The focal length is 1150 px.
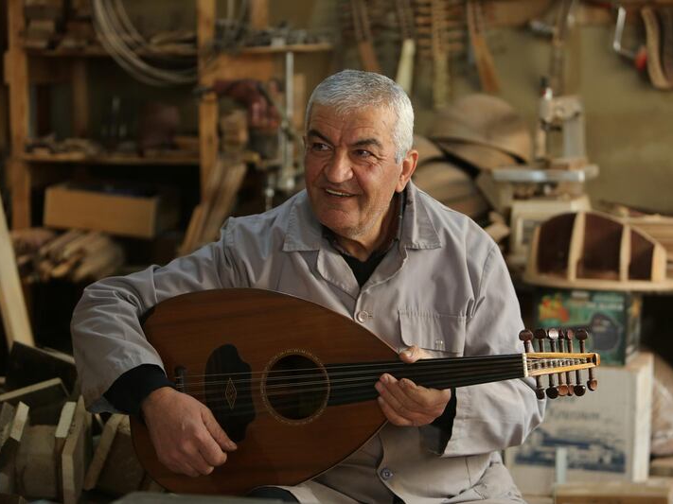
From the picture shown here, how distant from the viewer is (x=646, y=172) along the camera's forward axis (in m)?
6.03

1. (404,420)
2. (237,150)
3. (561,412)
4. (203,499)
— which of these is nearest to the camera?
(203,499)

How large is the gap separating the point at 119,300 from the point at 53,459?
0.74m

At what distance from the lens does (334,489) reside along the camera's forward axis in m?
2.81

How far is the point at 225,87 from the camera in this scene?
6.01m

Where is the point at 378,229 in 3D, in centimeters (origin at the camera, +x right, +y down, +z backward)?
(11, -6, -297)

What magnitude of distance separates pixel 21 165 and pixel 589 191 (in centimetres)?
315

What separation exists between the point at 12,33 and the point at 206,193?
58.4 inches

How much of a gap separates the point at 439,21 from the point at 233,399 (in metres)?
3.89

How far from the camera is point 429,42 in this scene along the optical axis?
20.5 ft

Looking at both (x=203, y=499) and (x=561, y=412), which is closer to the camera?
(x=203, y=499)

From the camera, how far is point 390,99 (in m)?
2.77

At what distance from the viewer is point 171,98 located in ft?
22.3

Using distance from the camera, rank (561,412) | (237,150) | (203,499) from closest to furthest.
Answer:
(203,499) < (561,412) < (237,150)

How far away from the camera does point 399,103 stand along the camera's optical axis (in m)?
2.79

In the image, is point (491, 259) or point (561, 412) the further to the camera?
point (561, 412)

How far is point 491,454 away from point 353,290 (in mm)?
545

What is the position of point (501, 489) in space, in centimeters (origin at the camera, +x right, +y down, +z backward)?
(41, 59, -283)

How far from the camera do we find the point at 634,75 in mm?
5988

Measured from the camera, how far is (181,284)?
116 inches

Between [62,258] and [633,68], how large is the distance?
314 cm

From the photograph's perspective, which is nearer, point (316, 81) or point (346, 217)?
point (346, 217)

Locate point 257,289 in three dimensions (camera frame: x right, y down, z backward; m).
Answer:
(-0.19, 0.09, -2.82)
